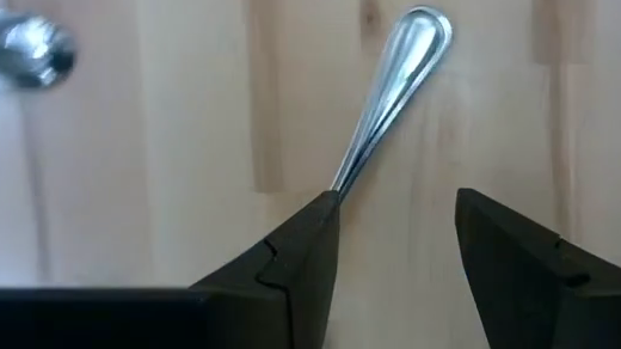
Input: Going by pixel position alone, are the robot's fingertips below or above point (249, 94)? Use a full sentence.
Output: The robot's fingertips appear below point (249, 94) in the photo.
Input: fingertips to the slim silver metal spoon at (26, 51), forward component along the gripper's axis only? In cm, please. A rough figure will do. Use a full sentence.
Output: Along the gripper's pointing direction, the slim silver metal spoon at (26, 51) lies ahead of the fingertips by 6 cm.
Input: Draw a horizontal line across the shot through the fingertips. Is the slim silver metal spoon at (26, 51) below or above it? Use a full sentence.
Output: In the shot, the slim silver metal spoon at (26, 51) is above the fingertips.
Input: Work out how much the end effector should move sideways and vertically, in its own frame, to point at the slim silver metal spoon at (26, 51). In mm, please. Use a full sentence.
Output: The sideways and vertical offset from the gripper's axis to the slim silver metal spoon at (26, 51) is 145 mm to the left and 35 mm up.
